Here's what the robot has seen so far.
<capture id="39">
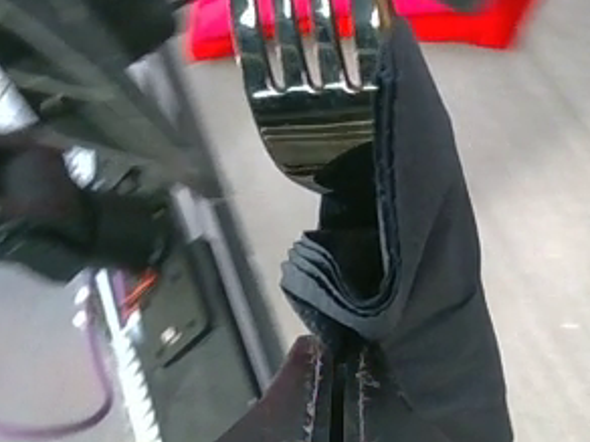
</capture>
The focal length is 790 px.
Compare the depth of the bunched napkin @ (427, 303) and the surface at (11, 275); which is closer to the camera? The bunched napkin @ (427, 303) is closer.
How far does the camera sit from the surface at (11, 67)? About 9.1in from the camera.
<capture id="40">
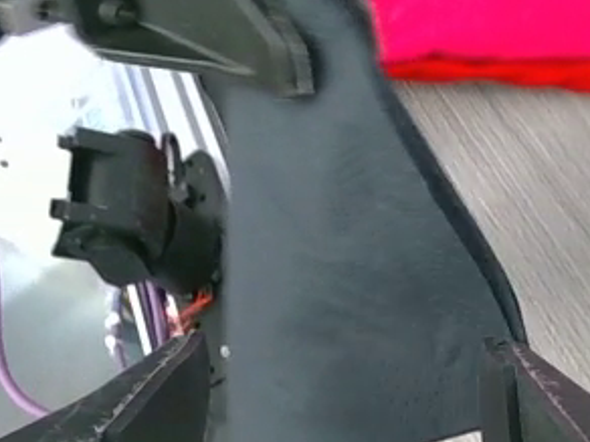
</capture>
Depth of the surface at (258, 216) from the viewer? That's 7.1in.
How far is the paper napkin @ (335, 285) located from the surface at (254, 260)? About 0.9in apart.
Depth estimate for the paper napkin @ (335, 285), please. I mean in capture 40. 6.7in, roughly.
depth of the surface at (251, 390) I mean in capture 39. The depth is 20.2in.
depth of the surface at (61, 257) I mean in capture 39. Somewhere near 20.9in.
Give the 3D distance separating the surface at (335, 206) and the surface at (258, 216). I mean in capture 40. approx 0.9in
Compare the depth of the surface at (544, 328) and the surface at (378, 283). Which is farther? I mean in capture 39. The surface at (544, 328) is more distant.
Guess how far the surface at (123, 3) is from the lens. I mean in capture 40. Roughly 8.1in from the viewpoint.
